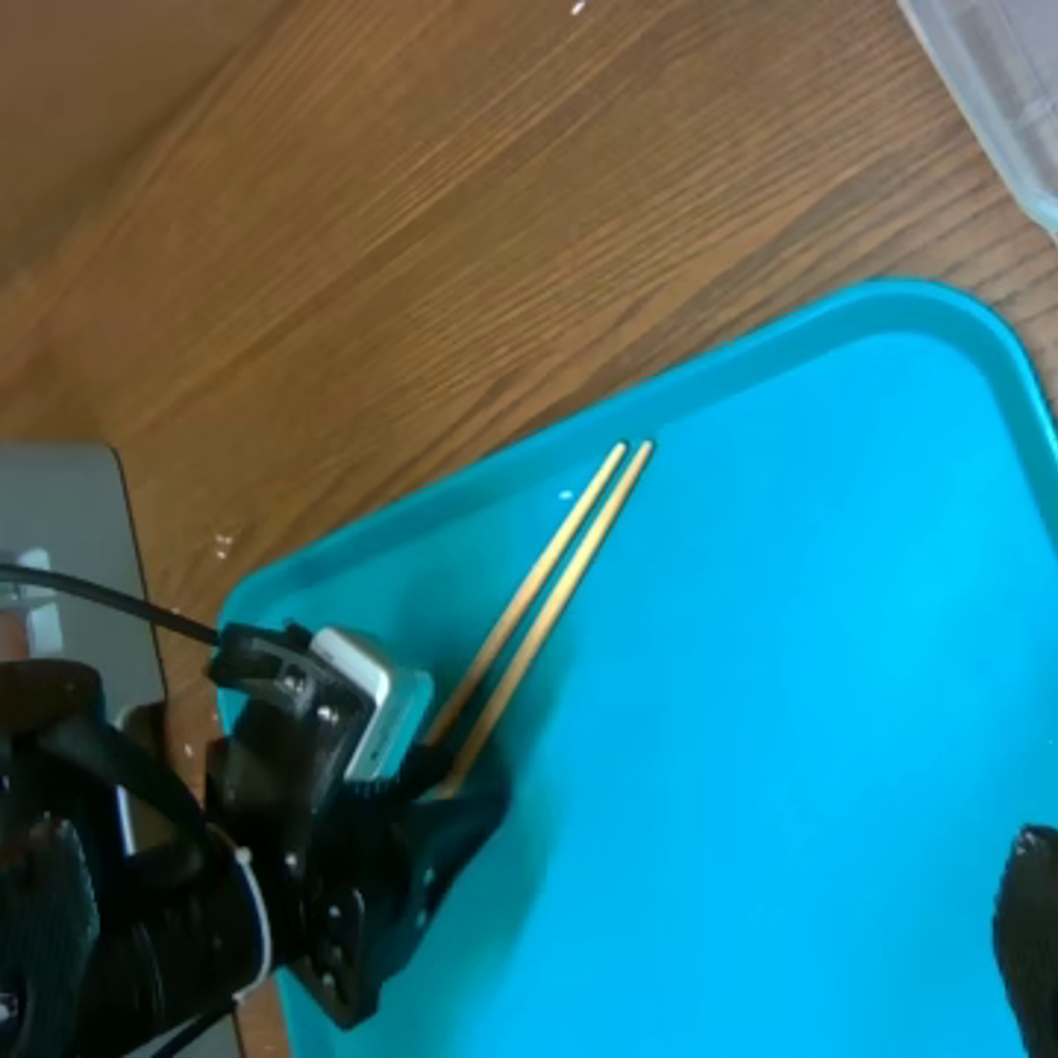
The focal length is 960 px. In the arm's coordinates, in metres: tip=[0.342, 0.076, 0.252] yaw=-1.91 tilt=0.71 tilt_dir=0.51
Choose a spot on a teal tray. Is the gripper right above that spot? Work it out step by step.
Teal tray: pixel (844, 689)
Going straight down, the gripper lands at: (972, 644)
Offset right in the picture ~ -0.041 m
Offset up in the picture ~ -0.018 m
Picture right, in the arm's axes = (cos(yaw), sin(yaw)) = (cos(-1.91), sin(-1.91)) = (-0.333, -0.943)
Picture up, in the arm's axes = (-sin(yaw), cos(yaw)) = (0.943, -0.333)
Move = offset right * picture right + offset up * picture up = -0.041 * (-0.333, -0.943) + (-0.018) * (0.943, -0.333) = (-0.003, 0.045) m
Target = tip + move = (0.342, 0.076) + (-0.003, 0.045) = (0.339, 0.121) m
Length of the move = sqrt((-0.003)**2 + 0.045**2) = 0.045 m
Lined up (within 0.02 m)? 0.045 >= 0.02, so no
